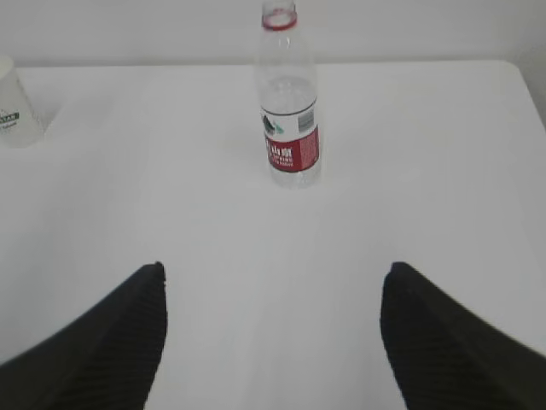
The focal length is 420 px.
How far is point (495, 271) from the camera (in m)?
0.420
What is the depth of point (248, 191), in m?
0.518
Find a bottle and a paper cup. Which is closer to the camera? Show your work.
Bottle: at (285, 70), depth ~ 39.2 cm
Paper cup: at (21, 128), depth ~ 58.3 cm
Comparison: 39.2 < 58.3
Answer: bottle
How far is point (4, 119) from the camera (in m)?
0.562
